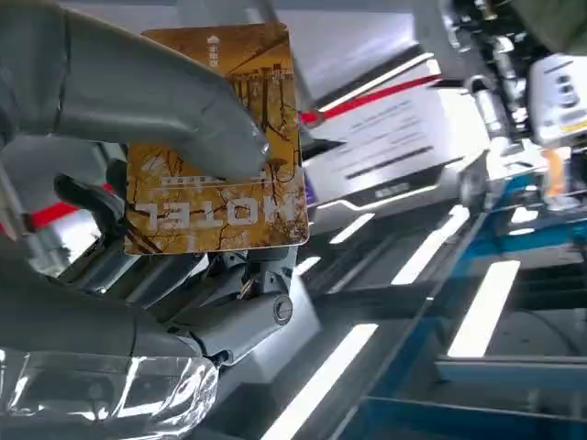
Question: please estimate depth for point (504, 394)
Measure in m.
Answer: 2.395

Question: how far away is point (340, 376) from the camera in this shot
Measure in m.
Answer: 3.001

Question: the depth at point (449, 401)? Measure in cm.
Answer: 249.2

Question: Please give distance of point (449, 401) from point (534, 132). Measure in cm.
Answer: 165.8

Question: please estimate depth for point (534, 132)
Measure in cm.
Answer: 175.9

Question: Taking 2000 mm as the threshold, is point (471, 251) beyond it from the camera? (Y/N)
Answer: Y

